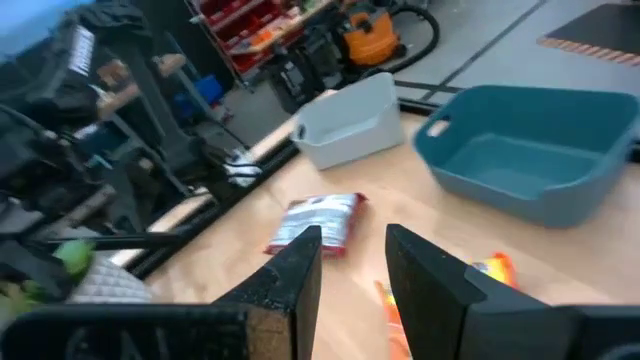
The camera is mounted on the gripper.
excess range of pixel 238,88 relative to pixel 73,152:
3943 millimetres
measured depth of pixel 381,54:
2871 millimetres
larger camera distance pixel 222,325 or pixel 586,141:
pixel 586,141
